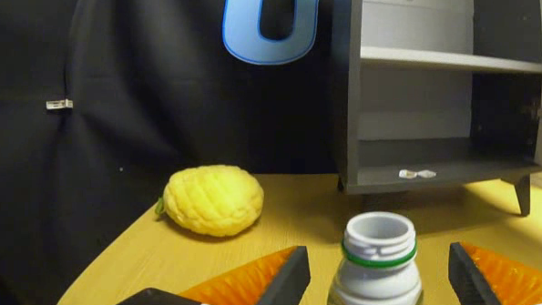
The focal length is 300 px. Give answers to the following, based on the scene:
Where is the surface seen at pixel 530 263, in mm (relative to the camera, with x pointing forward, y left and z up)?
(281, -357, -220)

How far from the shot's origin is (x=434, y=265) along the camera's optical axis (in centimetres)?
35.7

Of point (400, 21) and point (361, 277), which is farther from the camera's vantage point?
point (400, 21)

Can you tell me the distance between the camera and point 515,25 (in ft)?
1.244

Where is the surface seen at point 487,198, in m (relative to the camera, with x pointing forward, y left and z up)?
(0.522, -0.475, -0.143)

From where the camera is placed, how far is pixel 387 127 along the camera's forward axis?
638mm

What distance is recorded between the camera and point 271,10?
763mm

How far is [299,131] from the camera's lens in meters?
0.854

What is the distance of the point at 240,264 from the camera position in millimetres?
426

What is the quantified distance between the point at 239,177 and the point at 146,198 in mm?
569

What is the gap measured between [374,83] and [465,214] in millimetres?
388

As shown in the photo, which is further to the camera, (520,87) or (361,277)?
(520,87)

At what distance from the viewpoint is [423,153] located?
52.3 cm

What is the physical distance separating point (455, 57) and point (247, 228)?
49.0 centimetres

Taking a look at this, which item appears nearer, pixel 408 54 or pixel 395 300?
pixel 395 300

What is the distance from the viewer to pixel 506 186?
56.8 cm

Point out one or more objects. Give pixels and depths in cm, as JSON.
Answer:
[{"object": "dark cabinet", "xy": [433, 35], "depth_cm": 57.2}, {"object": "yellow bumpy fruit", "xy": [214, 200], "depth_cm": 47.8}]

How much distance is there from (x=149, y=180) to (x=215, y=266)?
0.581 metres
